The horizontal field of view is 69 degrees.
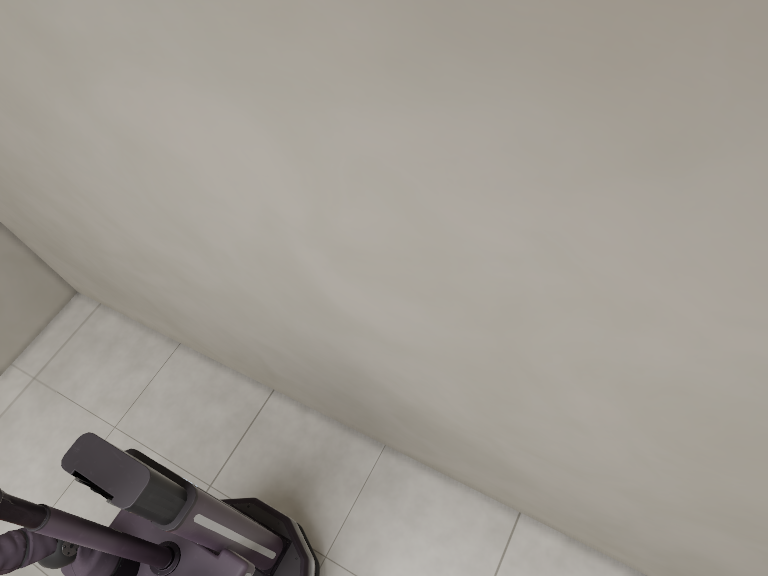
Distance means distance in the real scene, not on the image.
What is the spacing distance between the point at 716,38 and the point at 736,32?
1.5 centimetres

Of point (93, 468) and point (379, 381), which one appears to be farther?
point (379, 381)

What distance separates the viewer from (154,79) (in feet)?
3.194

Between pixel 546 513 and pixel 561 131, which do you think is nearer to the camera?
pixel 561 131

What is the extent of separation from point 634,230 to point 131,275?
78.42 inches

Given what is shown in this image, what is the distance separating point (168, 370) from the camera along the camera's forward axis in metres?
2.753

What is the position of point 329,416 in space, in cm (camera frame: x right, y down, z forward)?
(-24.2, 57.0, 247.2)

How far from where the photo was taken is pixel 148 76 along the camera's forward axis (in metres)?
0.975

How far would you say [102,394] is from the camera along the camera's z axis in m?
2.734

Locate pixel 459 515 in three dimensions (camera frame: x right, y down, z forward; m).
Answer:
(0.295, 0.889, 2.179)

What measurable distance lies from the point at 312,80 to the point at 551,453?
1.145 m

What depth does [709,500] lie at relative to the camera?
48.19 inches

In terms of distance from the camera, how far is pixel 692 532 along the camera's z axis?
142.6 centimetres

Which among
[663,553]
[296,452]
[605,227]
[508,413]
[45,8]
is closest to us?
[605,227]

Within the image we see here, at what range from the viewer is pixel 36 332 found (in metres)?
2.987

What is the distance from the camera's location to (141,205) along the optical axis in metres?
1.511

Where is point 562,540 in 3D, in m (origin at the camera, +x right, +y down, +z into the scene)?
(0.665, 0.941, 2.076)

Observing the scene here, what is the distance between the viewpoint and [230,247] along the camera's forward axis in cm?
143.3

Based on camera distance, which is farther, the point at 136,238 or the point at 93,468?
the point at 136,238

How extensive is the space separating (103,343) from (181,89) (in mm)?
2331

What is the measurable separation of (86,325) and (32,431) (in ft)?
1.924

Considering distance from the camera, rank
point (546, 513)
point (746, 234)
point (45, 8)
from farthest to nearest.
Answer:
point (546, 513)
point (45, 8)
point (746, 234)

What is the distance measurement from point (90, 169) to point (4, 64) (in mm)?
316
